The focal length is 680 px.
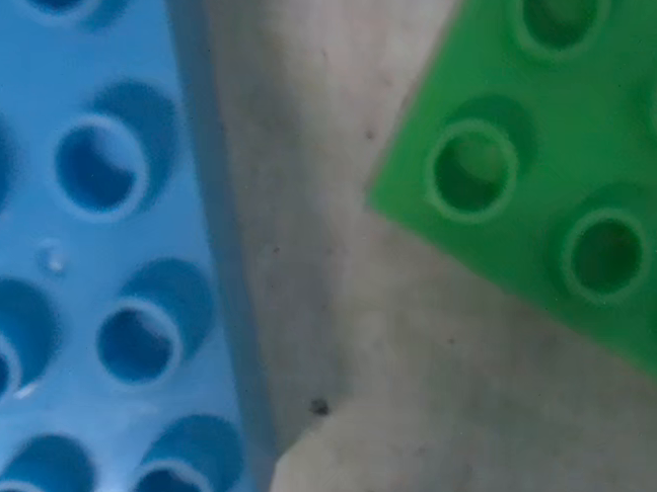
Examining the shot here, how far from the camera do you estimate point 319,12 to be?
0.090 metres

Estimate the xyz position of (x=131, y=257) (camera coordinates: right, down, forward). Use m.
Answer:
(-0.020, 0.002, 0.073)

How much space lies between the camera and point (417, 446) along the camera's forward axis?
9.6cm

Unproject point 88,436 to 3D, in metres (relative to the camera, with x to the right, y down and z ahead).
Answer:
(-0.026, 0.020, 0.075)

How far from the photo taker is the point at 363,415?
96mm

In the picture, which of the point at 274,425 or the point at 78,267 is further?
the point at 274,425

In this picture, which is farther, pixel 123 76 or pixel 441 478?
pixel 441 478

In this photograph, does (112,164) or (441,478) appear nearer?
(112,164)

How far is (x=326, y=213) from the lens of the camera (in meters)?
0.093

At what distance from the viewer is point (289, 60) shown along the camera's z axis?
0.091 metres

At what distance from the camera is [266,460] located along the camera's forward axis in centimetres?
8.7

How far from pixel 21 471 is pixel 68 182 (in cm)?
2.9

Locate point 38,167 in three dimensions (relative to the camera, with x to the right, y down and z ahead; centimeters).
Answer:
(-2.8, -0.7, 7.2)

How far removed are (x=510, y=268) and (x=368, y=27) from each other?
0.036 meters

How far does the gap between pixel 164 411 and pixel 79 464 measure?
0.036ft

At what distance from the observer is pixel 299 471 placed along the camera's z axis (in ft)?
0.318

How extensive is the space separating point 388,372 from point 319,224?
0.070ft

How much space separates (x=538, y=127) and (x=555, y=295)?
0.054ft

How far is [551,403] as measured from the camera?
0.094 m

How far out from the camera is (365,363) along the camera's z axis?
0.311 ft

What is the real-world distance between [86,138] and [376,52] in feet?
0.123
